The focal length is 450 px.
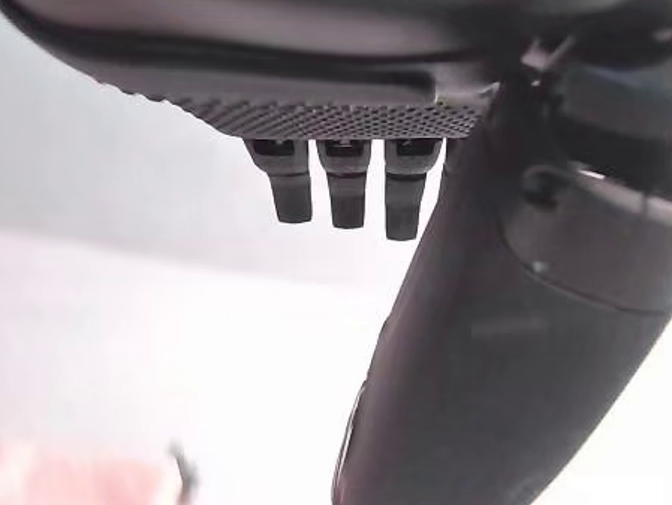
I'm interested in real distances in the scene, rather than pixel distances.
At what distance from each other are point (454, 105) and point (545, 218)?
0.024 m

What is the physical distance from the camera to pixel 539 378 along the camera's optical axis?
6.1 cm

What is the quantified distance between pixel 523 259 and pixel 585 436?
0.041m

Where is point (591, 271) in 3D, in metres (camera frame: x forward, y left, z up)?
(0.052, -0.031, -0.002)

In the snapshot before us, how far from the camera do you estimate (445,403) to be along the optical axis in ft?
0.221

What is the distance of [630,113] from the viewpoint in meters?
0.046

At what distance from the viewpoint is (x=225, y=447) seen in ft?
1.991

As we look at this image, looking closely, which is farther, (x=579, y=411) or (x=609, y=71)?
(x=579, y=411)

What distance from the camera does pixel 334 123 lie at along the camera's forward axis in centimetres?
8.6

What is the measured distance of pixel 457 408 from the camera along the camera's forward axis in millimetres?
67

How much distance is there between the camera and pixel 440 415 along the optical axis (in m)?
0.069

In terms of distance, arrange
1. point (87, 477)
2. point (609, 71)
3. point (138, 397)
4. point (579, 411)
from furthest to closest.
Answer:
point (138, 397) > point (87, 477) > point (579, 411) > point (609, 71)

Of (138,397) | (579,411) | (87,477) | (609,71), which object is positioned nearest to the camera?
(609,71)

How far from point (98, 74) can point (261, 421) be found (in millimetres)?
660

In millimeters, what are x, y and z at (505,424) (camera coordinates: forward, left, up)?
(67, -27, -27)

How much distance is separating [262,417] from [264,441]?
0.141ft

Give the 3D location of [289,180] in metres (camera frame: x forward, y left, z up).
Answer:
(0.165, 0.016, 0.026)

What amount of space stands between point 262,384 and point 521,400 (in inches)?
27.67

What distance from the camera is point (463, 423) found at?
6.9cm

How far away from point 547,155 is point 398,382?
4.2 centimetres

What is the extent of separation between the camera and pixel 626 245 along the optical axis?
50 mm

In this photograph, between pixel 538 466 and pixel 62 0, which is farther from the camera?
pixel 538 466

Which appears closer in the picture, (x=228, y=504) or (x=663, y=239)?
(x=663, y=239)
